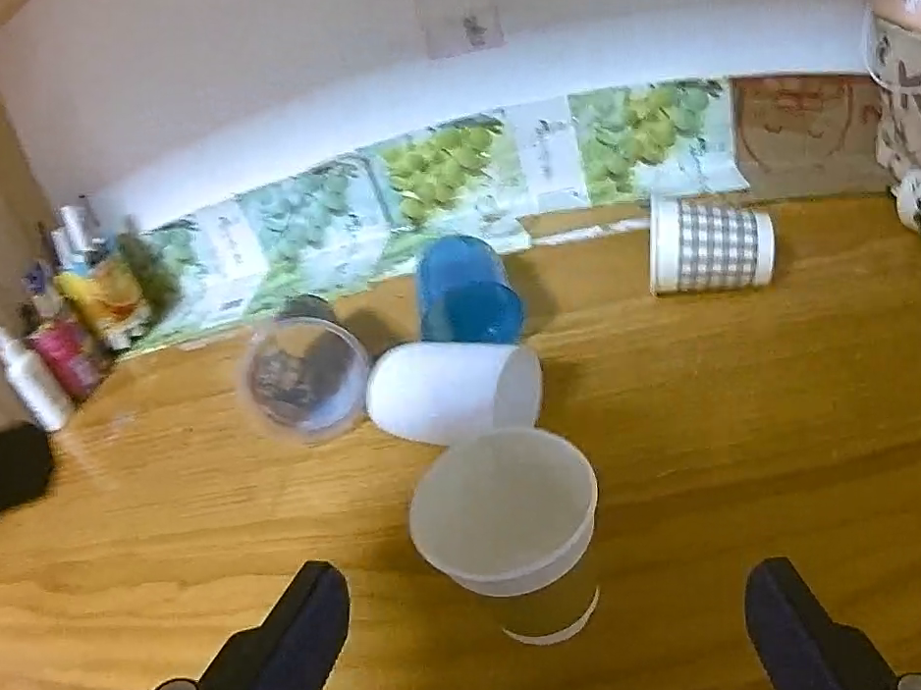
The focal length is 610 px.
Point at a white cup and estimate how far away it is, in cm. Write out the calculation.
Location: (433, 391)
Opposite edges: (366, 391), (540, 396)
Span in the image = √((540 − 366)² + (396 − 391)²) = 174 px
True span ≈ 10.2 cm
Depth = focal length × true span / span in the image = 610 × 10.2 / 174 = 35.8 cm
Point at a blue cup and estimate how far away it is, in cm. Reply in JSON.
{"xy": [460, 281], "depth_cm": 38.6}
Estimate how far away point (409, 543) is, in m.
0.318
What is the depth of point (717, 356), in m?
0.373
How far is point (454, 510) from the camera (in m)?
0.225
